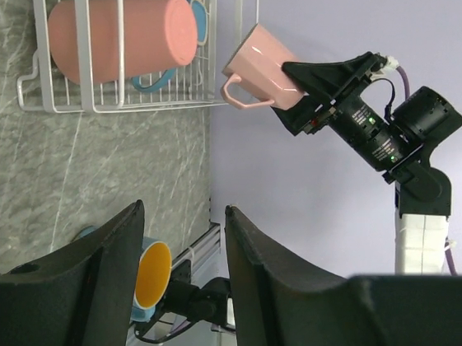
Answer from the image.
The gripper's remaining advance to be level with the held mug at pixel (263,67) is 302 mm.
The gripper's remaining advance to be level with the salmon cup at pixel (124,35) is 187 mm.
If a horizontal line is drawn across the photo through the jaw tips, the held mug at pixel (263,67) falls above it.
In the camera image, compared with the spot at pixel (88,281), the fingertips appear higher.
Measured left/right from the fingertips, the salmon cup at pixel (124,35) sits 59 mm to the left.
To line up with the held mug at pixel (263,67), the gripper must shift right.
